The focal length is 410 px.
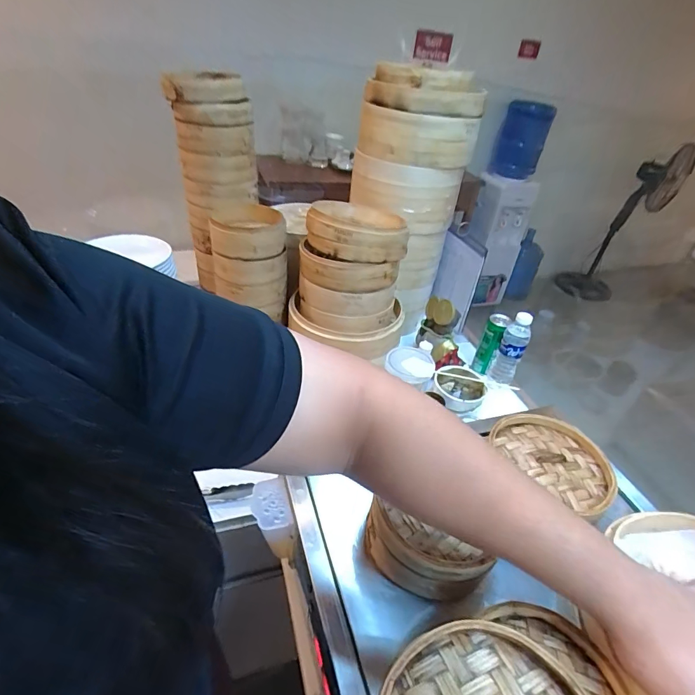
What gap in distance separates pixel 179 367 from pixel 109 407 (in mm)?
42

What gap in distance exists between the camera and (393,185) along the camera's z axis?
0.846m

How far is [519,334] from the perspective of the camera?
34.57 inches

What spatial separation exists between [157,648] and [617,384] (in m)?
1.027

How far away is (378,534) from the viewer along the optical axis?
447 millimetres

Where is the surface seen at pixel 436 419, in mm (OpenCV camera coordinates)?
(71, 57, 326)

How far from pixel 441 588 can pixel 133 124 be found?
0.990 meters

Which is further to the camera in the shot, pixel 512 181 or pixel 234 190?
pixel 512 181

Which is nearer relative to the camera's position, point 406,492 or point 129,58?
point 406,492

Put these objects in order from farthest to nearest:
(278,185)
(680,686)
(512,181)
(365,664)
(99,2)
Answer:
(512,181)
(278,185)
(99,2)
(365,664)
(680,686)

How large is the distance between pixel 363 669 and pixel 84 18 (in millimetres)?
1139

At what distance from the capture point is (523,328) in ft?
2.851

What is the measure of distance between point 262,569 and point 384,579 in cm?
41.0

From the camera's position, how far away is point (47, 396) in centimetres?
18.1

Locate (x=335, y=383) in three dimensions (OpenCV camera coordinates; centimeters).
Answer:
(-0.9, 2.7, 31.3)

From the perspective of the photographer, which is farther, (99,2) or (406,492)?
(99,2)

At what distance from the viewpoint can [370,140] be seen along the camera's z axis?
870 mm

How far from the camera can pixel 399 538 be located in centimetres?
41.6

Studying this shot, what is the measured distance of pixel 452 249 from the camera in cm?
102.8

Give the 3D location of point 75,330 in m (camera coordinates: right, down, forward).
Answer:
(-0.124, -0.008, 0.189)

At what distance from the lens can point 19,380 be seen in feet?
0.571

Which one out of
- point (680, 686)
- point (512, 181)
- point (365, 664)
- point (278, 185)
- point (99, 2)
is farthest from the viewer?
point (512, 181)

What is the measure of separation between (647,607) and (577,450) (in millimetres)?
255
